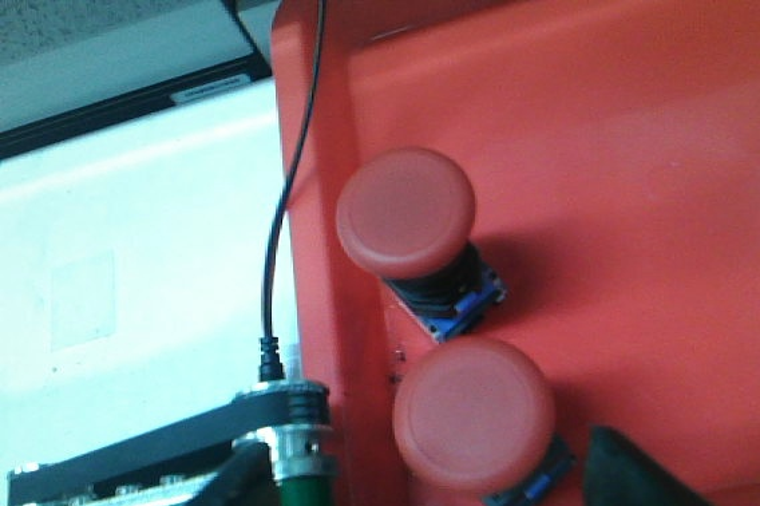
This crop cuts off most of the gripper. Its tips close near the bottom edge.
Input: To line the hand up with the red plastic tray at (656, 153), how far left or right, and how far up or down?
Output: right: 8.6 cm, then up: 3.8 cm
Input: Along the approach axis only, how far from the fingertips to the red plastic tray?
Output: about 15.4 cm
